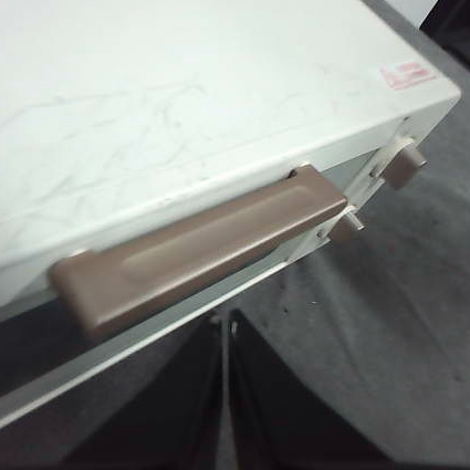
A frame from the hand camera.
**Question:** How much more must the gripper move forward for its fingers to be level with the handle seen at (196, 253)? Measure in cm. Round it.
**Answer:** Approximately 6cm.

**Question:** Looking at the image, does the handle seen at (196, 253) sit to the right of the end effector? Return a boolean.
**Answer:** False

